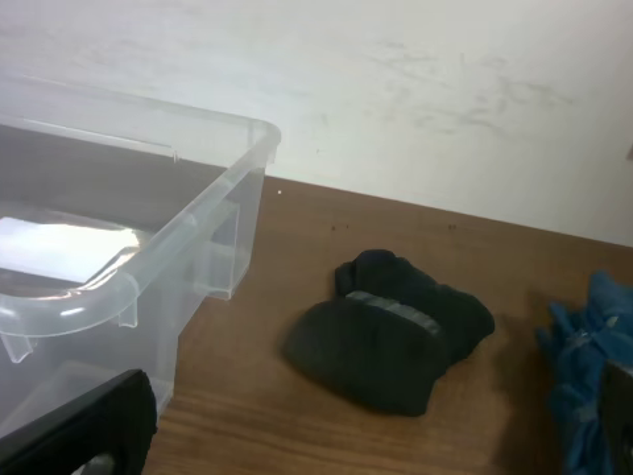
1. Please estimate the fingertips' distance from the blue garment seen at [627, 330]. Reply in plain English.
About 33.4 cm from the blue garment seen at [627, 330].
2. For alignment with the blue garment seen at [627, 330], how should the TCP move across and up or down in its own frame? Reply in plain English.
The sideways and vertical offset from the gripper's axis to the blue garment seen at [627, 330] is 21.7 cm to the right and 14.1 cm down.
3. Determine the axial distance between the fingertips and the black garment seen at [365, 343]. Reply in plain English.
I'd say 17.0 cm.
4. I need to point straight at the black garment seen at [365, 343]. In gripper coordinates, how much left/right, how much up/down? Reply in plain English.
The sideways and vertical offset from the gripper's axis to the black garment seen at [365, 343] is 0.5 cm to the right and 12.2 cm down.
